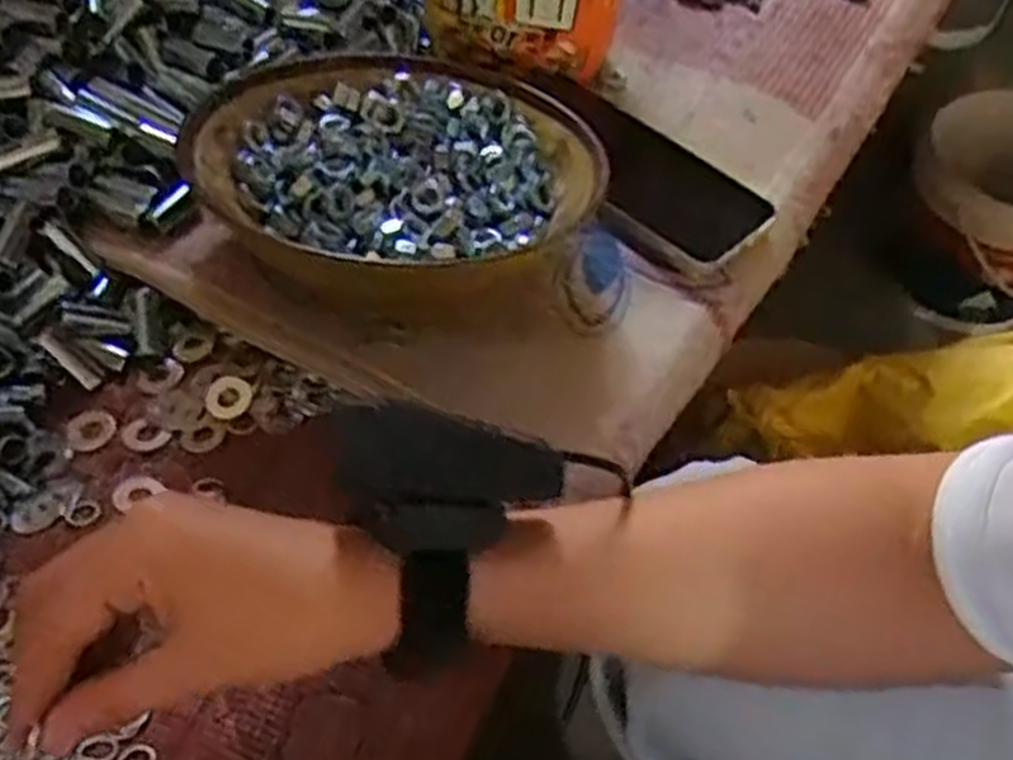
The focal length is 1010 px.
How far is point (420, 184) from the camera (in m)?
0.48
